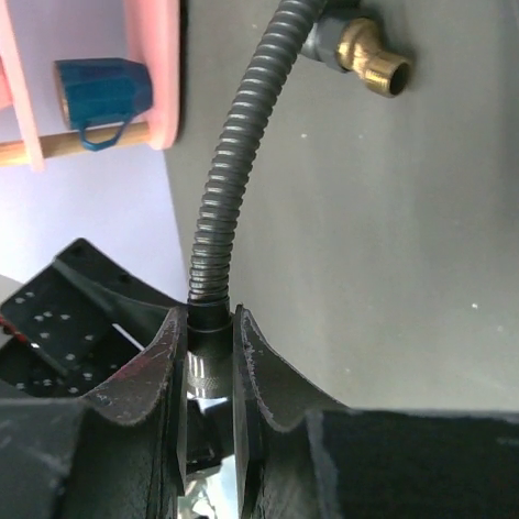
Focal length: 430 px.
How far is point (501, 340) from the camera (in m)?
0.205
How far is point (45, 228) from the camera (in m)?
0.691
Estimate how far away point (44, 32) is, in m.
0.609
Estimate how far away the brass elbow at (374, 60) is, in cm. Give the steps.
Real size ≈ 4.2 cm
Edges: (344, 30), (403, 89)
Size in the image = sqrt((403 - 344)^2 + (89 - 30)^2) = 83 px
Depth = focal length * real size / size in the image = 430 * 4.2 / 83 = 21.8 cm
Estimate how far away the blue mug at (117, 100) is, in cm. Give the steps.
Real size ≈ 11.4 cm
Edges: (61, 107), (152, 97)
Size in the image = sqrt((152 - 61)^2 + (107 - 97)^2) = 92 px
Depth = focal length * real size / size in the image = 430 * 11.4 / 92 = 53.3 cm
